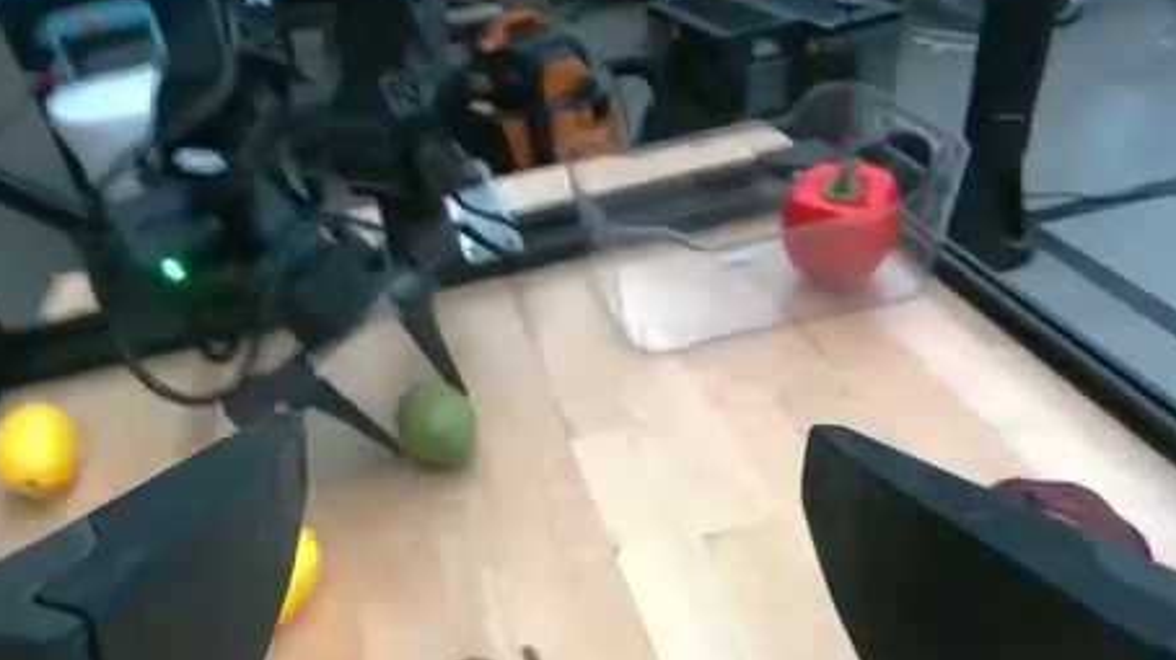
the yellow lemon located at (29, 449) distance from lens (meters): 0.553
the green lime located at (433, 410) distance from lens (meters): 0.519
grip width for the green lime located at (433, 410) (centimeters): 4.9
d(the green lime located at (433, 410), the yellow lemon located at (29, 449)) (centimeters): 27.3
